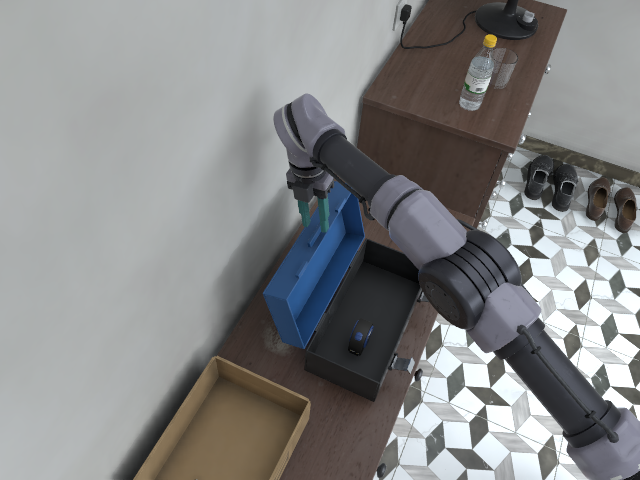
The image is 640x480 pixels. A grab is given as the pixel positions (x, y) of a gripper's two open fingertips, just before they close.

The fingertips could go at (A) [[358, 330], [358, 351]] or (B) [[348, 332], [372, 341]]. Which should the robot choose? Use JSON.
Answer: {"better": "B", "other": "finger_hits_object"}

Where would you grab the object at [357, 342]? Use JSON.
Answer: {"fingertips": [[348, 330], [372, 341]]}

